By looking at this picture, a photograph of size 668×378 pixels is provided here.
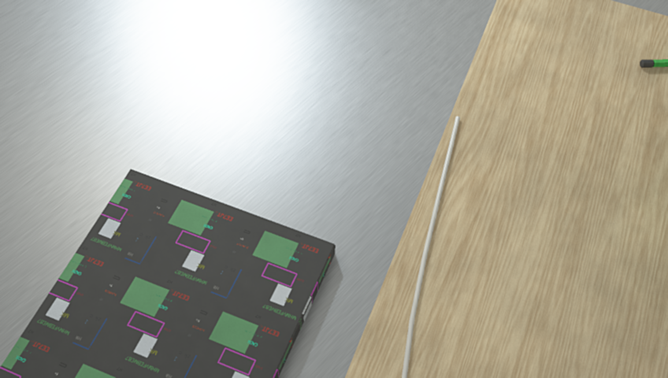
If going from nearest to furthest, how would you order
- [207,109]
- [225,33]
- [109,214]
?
[109,214] < [207,109] < [225,33]

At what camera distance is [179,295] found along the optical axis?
52.5 cm

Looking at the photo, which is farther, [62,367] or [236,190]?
[236,190]

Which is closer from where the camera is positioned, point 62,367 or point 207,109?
point 62,367

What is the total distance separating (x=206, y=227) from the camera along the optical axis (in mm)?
553

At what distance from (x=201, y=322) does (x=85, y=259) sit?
0.316 ft

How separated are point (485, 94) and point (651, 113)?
13.4 centimetres

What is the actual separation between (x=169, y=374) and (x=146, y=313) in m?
0.047

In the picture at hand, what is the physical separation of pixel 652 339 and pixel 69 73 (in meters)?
0.494

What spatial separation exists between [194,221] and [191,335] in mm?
86

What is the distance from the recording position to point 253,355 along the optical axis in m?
0.503

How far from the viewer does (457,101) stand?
0.633m

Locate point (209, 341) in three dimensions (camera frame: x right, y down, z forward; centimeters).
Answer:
(-8.1, 10.0, 50.8)

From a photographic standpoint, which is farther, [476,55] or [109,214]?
[476,55]

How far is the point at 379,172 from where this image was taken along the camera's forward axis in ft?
1.959

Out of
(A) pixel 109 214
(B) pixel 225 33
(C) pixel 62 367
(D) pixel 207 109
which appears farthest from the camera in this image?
(B) pixel 225 33

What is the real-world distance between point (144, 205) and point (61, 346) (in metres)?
0.115

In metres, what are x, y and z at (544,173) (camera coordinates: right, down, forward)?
(0.162, -0.012, 0.596)

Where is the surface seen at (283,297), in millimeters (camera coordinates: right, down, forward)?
(-34, 74, 525)

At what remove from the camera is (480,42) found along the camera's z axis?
0.667m

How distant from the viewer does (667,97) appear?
638 mm

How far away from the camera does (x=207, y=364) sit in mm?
500

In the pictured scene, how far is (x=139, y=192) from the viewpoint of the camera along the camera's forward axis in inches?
22.34
